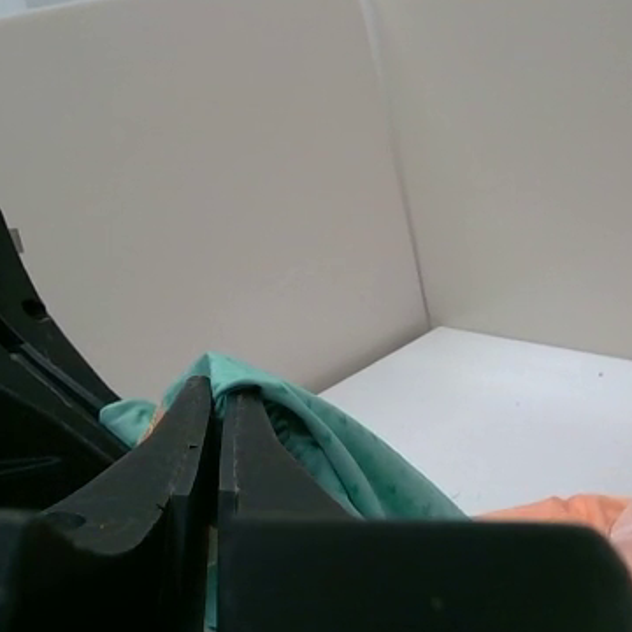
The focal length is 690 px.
<question>Looking at the image, how far left or right of the fingertips is the fabric at (348, 460) (inches)?</question>
<answer>1.0 inches right</answer>
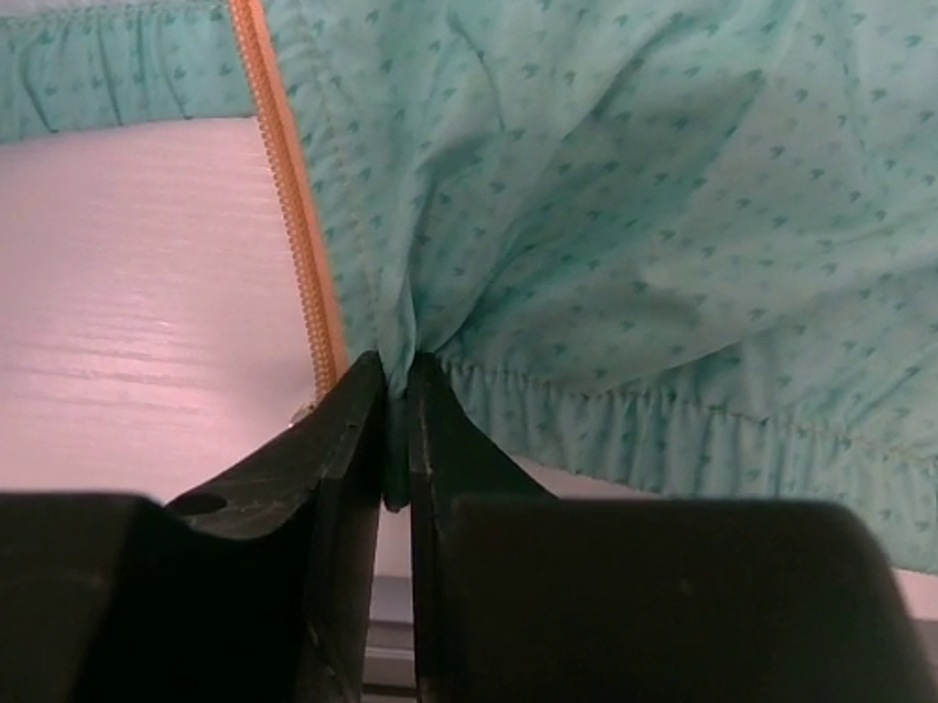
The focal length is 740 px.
<question>Looking at the image, how far left or right of the fingertips is the orange zipper tape (inches)?</question>
<answer>0.7 inches left</answer>
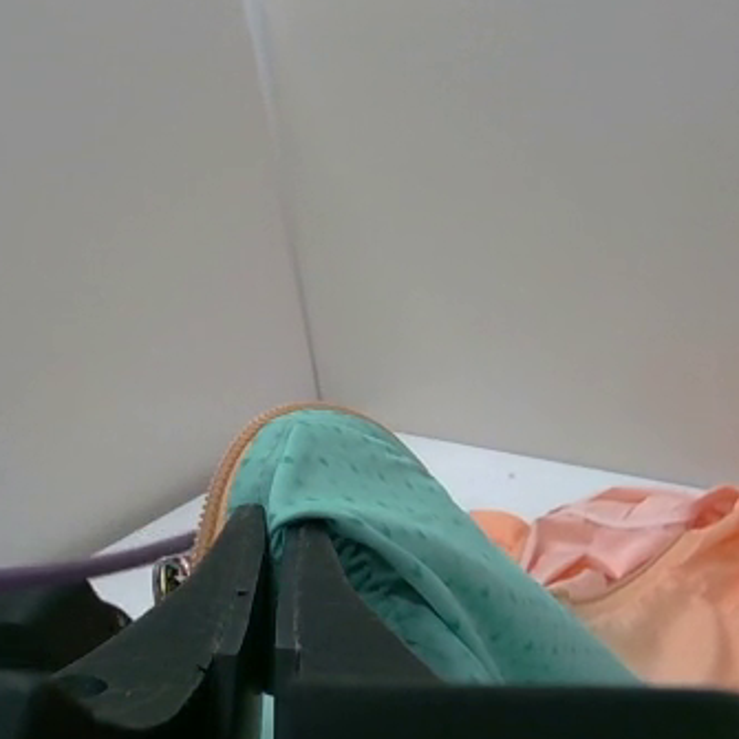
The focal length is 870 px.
<question>Looking at the image, how far left or right of the fingertips is the teal fabric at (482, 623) (inches)?</question>
<answer>1.4 inches right</answer>
